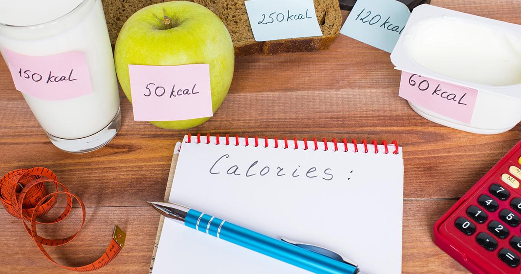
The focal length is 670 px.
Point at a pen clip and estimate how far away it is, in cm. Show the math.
Pixel: (322, 251)
Edges: (281, 238), (357, 264)
Span in pixels = √((357 - 281)² + (264 - 238)²) = 80 px
Real span ≈ 4.6 cm
Depth = focal length · real span / span in pixels = 670 · 4.6 / 80 = 38.5 cm
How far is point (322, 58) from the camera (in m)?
0.50
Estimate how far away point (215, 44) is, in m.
0.42
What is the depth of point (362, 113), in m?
0.46
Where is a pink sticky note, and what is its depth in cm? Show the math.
Pixel: (170, 91)
Edges: (130, 91), (211, 91)
Span in pixels = 211 - 130 = 81 px
Real span ≈ 5.1 cm
Depth = focal length · real span / span in pixels = 670 · 5.1 / 81 = 42.2 cm
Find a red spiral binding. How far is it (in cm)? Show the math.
Pixel: (305, 142)
Edges: (187, 138), (398, 147)
Span in pixels = √((398 - 187)² + (147 - 138)²) = 211 px
Real span ≈ 13.7 cm
Depth = focal length · real span / span in pixels = 670 · 13.7 / 211 = 43.5 cm
